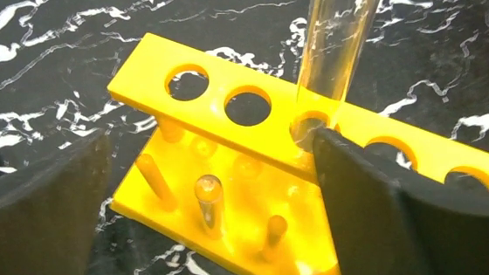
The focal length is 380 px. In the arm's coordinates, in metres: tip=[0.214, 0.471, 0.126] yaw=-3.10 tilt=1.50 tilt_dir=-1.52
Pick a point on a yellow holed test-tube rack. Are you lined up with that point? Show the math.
Yellow holed test-tube rack: at (217, 186)
Going straight down, the gripper lands at: (223, 211)
Error right in the picture ≈ 0.001 m
Error up in the picture ≈ -0.011 m, after correcting for the viewing angle (in raw pixels, the point is above the landing spot)
Picture right, in the arm's axes = (cos(yaw), sin(yaw)) = (cos(-3.10), sin(-3.10)) = (-0.999, -0.042)
Picture up, in the arm's axes = (-sin(yaw), cos(yaw)) = (0.042, -0.999)
Move = error right × picture right + error up × picture up = 0.001 × (-0.999, -0.042) + (-0.011) × (0.042, -0.999) = (-0.001, 0.011) m
New position = tip + move = (0.214, 0.471) + (-0.001, 0.011) = (0.213, 0.482) m
Length of the move = √((-0.001)² + 0.011²) = 0.011 m
Lined up (within 0.02 m)? 0.011 < 0.02, so yes
